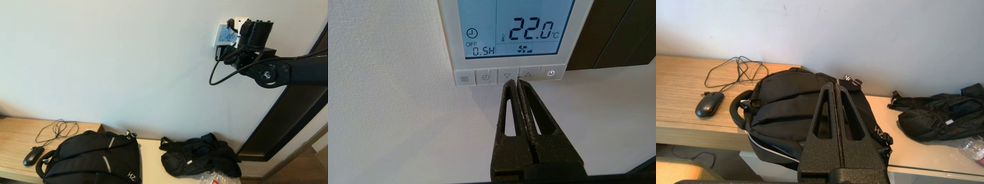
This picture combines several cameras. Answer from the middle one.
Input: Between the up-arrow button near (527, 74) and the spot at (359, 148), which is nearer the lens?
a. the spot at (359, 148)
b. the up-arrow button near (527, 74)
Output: b.
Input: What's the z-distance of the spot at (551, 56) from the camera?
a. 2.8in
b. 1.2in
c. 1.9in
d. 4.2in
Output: d.
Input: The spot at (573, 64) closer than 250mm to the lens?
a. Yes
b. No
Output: a.
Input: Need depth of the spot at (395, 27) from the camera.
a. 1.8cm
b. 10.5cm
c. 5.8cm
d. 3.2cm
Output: b.
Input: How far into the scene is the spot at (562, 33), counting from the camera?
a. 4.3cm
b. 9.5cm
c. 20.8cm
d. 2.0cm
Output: b.
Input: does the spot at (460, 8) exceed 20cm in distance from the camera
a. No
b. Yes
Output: a.
